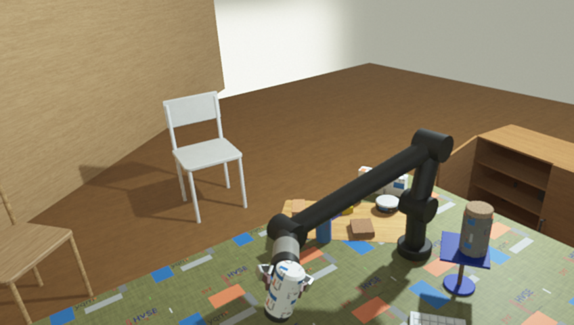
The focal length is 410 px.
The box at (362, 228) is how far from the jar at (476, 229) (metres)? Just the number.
0.42

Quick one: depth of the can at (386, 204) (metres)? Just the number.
1.46

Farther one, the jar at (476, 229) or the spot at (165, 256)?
spot at (165, 256)

